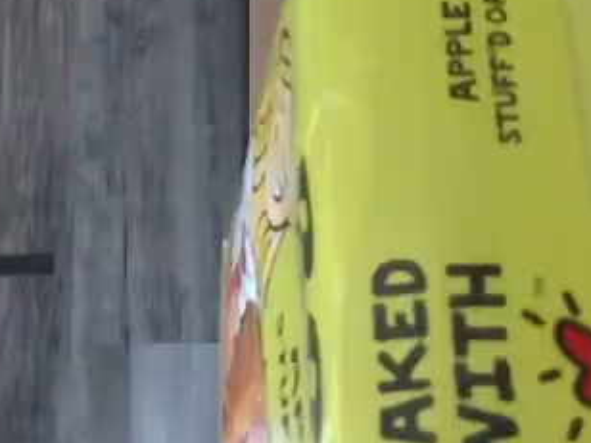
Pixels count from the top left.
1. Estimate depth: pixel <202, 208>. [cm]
106.0cm
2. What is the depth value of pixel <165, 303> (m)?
1.036m
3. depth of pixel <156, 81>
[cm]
108.3cm
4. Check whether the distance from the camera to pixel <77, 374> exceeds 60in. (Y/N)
N
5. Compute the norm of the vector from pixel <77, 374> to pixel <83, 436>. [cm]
5.3cm
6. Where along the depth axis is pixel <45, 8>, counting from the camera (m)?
1.088m
